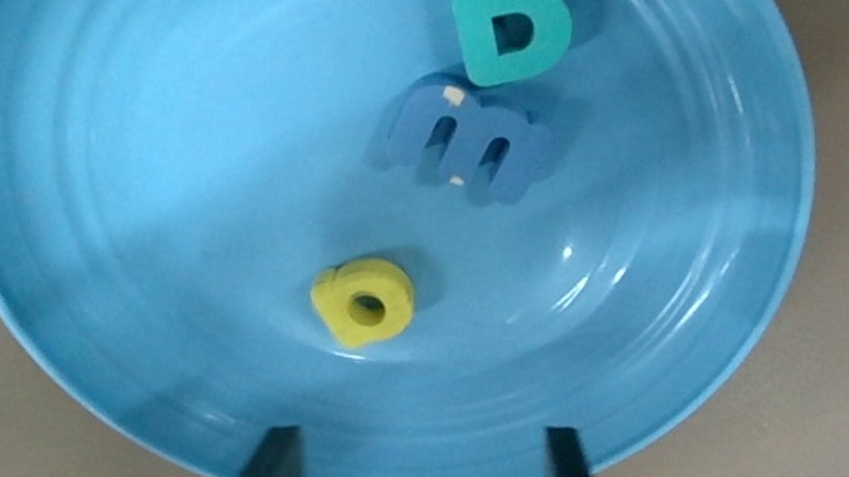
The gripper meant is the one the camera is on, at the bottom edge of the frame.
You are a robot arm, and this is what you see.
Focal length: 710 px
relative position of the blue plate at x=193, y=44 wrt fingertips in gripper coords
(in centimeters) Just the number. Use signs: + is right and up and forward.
(-5.1, 9.7, 0.3)
